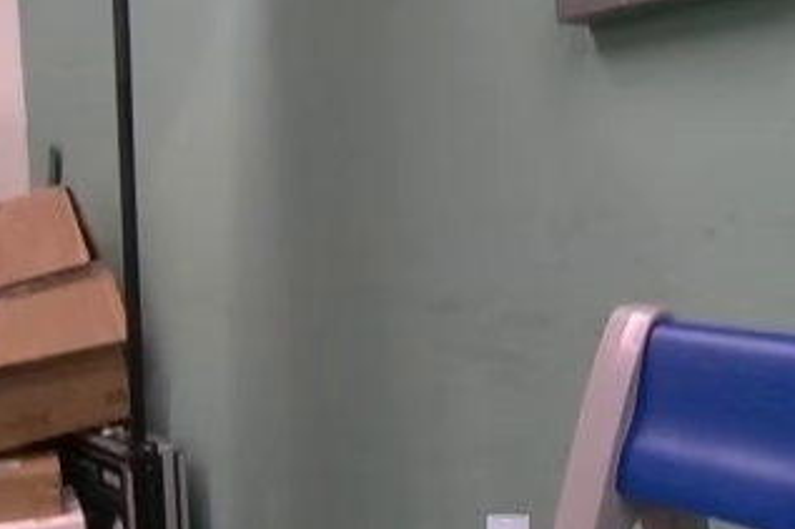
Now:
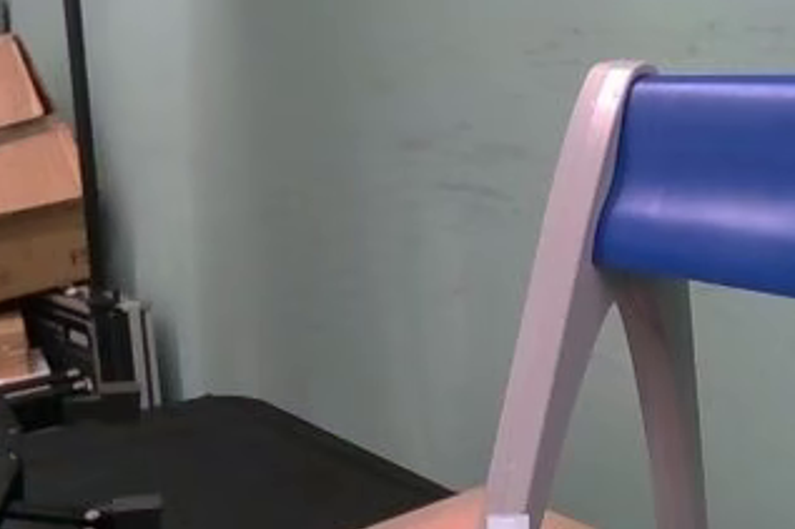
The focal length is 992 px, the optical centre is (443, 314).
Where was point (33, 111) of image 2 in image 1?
[80, 258]
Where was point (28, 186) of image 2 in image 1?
[72, 330]
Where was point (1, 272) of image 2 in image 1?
[41, 412]
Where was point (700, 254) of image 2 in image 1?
[716, 493]
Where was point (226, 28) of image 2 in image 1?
[268, 189]
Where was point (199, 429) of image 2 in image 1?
out of view
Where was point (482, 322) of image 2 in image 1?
[510, 482]
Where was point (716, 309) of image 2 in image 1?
hidden
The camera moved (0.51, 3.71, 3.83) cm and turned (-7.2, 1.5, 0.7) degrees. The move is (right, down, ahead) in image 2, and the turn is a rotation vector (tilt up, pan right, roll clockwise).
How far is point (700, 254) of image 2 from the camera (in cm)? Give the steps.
Match in image 1: (716, 493)
Lens distortion: small
Without the rotation = (716, 493) rotated by (7.2, -1.5, -0.7) degrees = (686, 363)
Disparity in y = 363 − 254 = 109 px
Pixels from centre = 363 − 314 = 49 px
Depth = (focal length × move down − pixels from centre × move ahead) ÷ disparity = (992 × 3.71 − 49 × 3.83) ÷ 109 = (3680.32 − 187.67) ÷ 109 = 3492.65 ÷ 109 = 32.0 cm
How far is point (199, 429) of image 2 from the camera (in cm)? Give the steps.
Match in image 1: out of view, so can't triangulate
Depth by eye ≈ 78.5 cm
